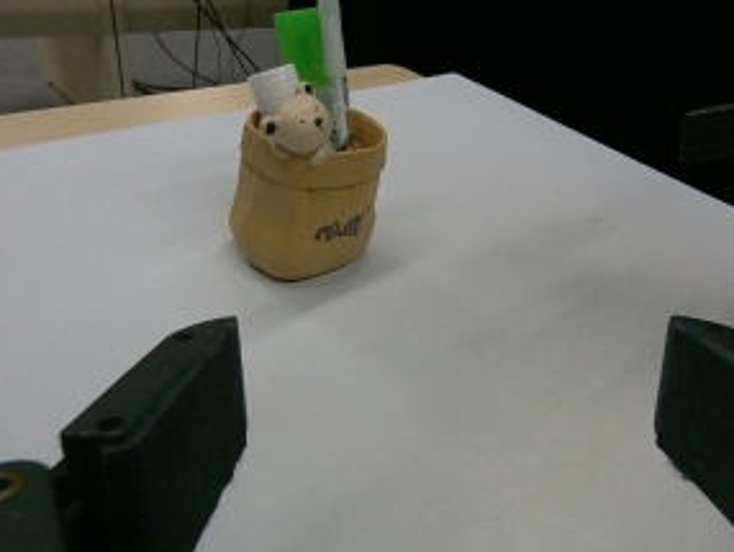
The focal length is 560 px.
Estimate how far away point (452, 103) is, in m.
0.60
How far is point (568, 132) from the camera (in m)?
0.60
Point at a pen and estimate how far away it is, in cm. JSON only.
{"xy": [334, 55], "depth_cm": 30.0}
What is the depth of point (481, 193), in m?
0.45
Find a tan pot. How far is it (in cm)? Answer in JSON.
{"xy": [304, 206], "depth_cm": 28.8}
